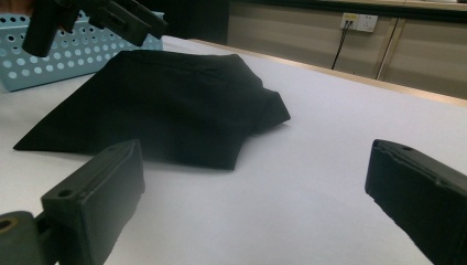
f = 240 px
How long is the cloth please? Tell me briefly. close to 9.4 inches
